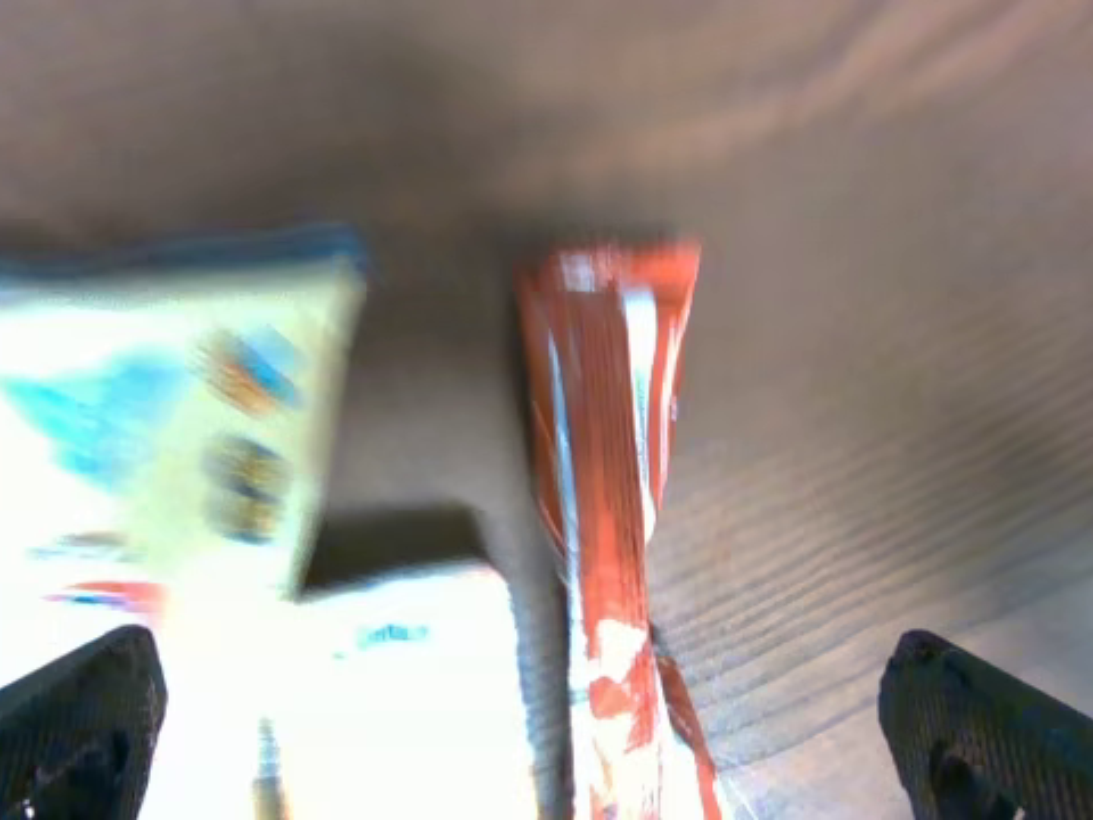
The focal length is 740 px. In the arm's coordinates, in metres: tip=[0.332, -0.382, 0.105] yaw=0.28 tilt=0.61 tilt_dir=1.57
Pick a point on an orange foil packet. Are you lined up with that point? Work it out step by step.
Orange foil packet: pixel (606, 294)
Spot straight below the gripper: (445, 596)
Error right in the picture ≈ 0.042 m
Error up in the picture ≈ 0.077 m
Picture right, in the arm's axes = (cos(yaw), sin(yaw)) = (cos(0.28), sin(0.28)) = (0.961, 0.276)
Picture up, in the arm's axes = (-sin(yaw), cos(yaw)) = (-0.276, 0.961)
Move = error right × picture right + error up × picture up = 0.042 × (0.961, 0.276) + 0.077 × (-0.276, 0.961) = (0.019, 0.086) m
Target = tip + move = (0.332, -0.382) + (0.019, 0.086) = (0.351, -0.296) m
Distance to move = √(0.019² + 0.086²) = 0.088 m
Lined up (within 0.02 m)? 0.088 ≥ 0.02, so no
